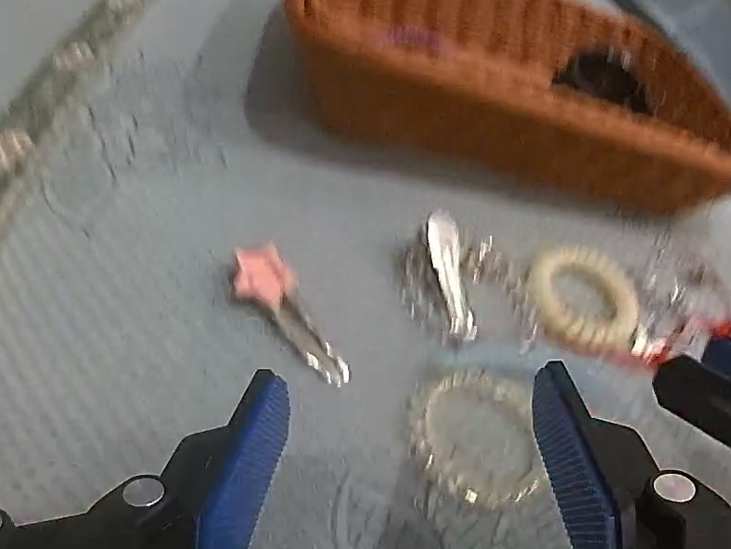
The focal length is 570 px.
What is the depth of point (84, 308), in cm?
17.0
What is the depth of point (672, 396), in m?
0.164
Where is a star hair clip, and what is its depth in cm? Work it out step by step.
Pixel: (262, 279)
Endpoints: (239, 249), (339, 386)
Size in the image = √((339 − 239)² + (386 − 249)²) = 170 px
Physical size ≈ 5.8 cm
Depth = focal length × physical size ÷ size in the image = 570 × 5.8 ÷ 170 = 19.4 cm
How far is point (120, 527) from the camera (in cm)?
6.4
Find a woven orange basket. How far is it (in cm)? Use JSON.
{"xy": [489, 48], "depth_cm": 39.1}
